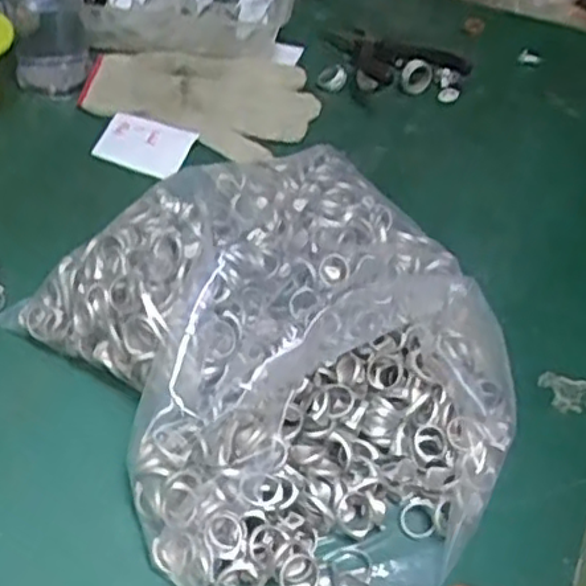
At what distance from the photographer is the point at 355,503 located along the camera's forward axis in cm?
45.4

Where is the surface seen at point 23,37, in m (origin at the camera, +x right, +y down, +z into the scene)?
(-0.237, -0.215, 0.726)

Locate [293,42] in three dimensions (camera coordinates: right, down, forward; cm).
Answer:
(-0.3, -23.6, 83.7)

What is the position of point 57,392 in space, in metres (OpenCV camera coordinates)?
(-0.153, 0.065, 0.502)

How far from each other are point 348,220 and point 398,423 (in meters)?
0.157

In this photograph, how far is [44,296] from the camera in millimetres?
530

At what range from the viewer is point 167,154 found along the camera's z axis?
0.685 meters

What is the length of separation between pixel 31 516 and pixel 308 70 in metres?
0.504

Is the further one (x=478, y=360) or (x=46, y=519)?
(x=478, y=360)

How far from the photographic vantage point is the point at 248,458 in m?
0.438

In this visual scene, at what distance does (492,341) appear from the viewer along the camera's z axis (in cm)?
47.9

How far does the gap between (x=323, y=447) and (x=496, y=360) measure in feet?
0.386

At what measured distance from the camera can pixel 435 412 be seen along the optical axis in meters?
0.491

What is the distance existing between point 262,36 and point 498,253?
12.13 inches

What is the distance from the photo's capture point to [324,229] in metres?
0.569

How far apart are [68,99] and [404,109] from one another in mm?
301

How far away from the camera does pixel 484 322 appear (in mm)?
469

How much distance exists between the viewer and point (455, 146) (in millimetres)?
732

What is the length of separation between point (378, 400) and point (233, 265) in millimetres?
130
